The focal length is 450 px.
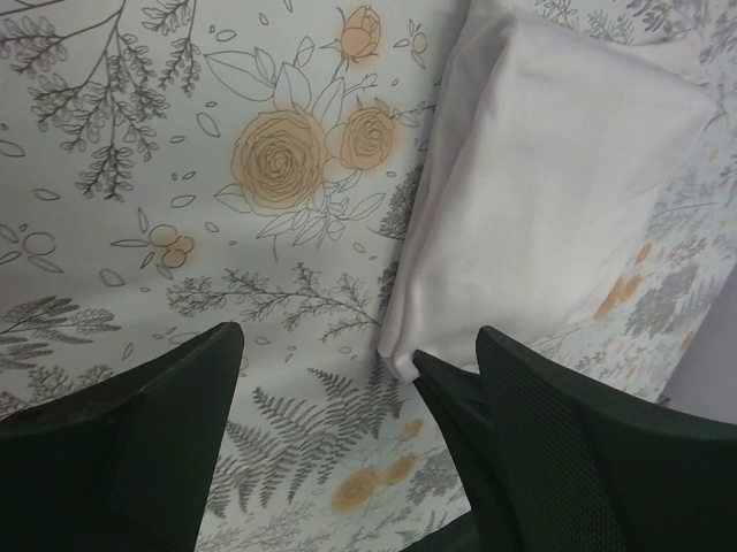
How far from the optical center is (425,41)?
0.18 m

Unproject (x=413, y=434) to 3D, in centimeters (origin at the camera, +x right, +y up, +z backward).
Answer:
(3.9, -11.1, -32.4)

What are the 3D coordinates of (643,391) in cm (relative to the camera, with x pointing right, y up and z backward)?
(41.6, -16.4, -65.6)

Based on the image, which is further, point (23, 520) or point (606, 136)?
point (606, 136)

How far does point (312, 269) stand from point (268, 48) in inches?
3.59

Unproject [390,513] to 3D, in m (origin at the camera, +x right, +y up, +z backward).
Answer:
(0.025, -0.186, -0.358)

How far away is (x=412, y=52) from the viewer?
7.26 inches

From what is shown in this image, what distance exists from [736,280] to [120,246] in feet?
2.64

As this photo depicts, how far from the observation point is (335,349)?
0.776 feet

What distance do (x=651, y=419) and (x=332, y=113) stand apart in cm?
14.8

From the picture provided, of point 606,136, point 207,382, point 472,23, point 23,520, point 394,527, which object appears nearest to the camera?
point 23,520

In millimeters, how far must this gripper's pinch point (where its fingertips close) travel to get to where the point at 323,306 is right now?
71

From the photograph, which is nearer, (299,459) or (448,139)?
(448,139)

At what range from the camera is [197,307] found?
180 millimetres

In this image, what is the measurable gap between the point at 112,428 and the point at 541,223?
0.760ft

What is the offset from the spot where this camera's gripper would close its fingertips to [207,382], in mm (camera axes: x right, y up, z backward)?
(-39, -10, 28)

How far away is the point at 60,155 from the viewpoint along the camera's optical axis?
13.2 centimetres

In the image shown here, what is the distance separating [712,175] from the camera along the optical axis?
43.4cm

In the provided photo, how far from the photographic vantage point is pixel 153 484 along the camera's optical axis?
0.298 ft

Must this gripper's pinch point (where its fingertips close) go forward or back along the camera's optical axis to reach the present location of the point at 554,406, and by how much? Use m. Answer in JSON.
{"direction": "back", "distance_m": 0.059}

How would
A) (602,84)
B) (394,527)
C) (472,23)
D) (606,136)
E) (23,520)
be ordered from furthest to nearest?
(394,527)
(606,136)
(602,84)
(472,23)
(23,520)

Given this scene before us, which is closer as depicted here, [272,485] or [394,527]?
[272,485]

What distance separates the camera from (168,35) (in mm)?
134

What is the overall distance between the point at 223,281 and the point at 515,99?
145 mm

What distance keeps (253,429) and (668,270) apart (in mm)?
475

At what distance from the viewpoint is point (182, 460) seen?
0.10 meters

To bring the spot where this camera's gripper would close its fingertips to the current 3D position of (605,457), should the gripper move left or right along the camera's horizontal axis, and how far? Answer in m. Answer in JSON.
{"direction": "right", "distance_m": 0.040}
